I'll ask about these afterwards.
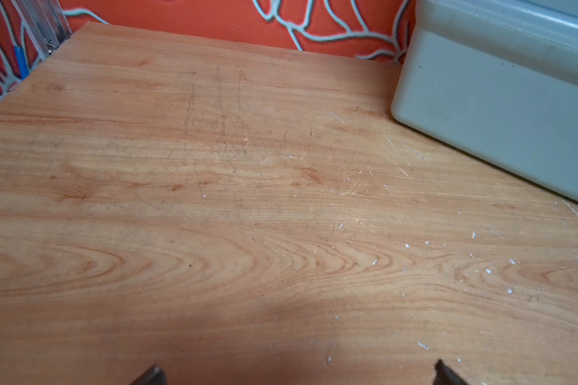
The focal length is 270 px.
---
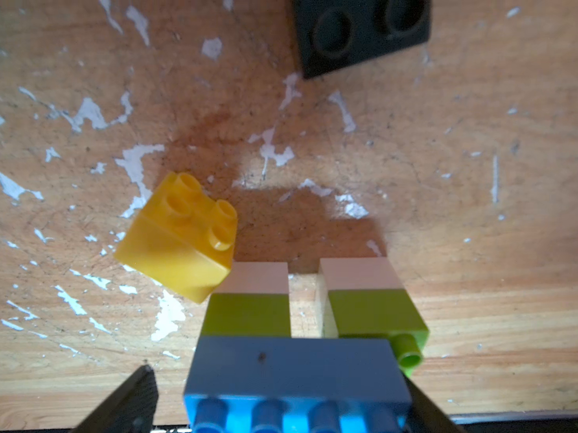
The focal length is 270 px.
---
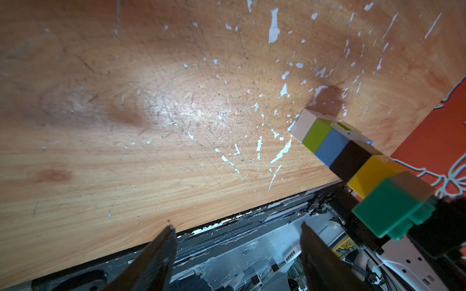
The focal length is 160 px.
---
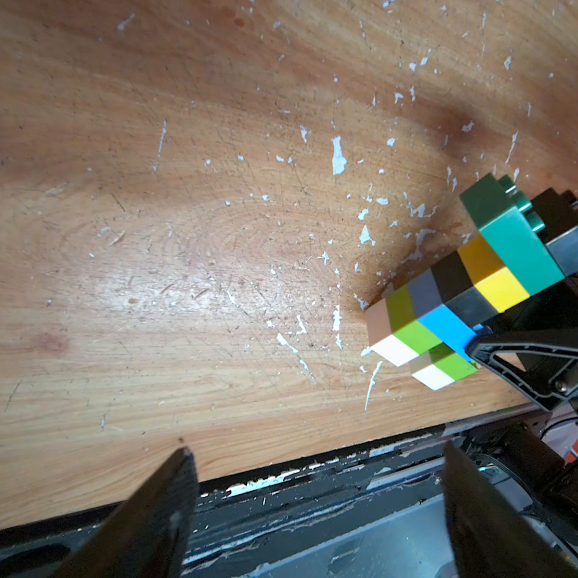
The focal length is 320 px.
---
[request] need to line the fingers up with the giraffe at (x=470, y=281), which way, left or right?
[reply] right
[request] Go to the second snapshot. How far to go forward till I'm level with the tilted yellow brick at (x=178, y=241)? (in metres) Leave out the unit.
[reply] 0.007
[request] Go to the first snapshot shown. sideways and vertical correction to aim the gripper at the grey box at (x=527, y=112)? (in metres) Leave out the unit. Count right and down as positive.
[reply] +0.212, -0.067
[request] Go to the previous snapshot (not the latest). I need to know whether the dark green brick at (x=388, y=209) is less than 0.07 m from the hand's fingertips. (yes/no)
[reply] no
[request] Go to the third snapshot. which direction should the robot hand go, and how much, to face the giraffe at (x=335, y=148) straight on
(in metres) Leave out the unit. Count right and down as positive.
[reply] +0.097, -0.010
